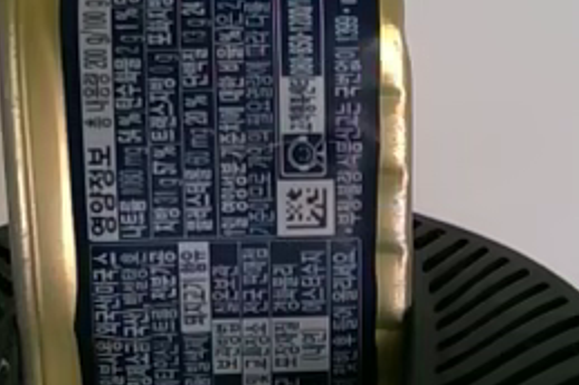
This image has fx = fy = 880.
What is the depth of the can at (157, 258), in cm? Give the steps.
Physical span ≈ 4.7 cm
Opposite edges: (14, 268), (407, 242)
Span in the image = √((407 − 14)² + (268 − 242)²) = 394 px
Distance = focal length × physical span / span in the image = 880 × 4.7 / 394 = 10.5 cm
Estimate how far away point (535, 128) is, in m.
0.597
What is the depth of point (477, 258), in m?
0.119
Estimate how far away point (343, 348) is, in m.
0.108
